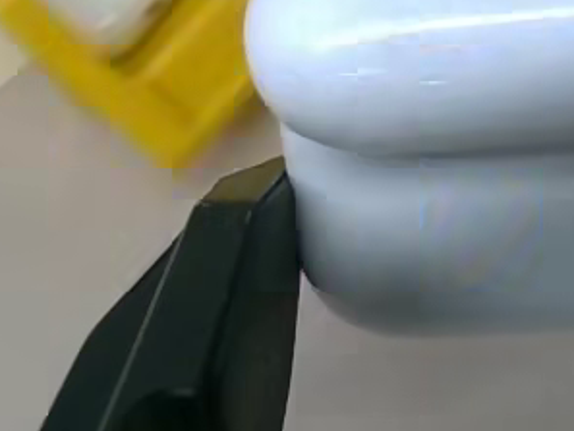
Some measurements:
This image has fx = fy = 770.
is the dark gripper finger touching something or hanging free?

touching something

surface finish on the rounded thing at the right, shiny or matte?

shiny and smooth

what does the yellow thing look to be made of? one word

plastic

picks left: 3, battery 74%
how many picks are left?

3 picks

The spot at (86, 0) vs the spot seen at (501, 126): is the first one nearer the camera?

no

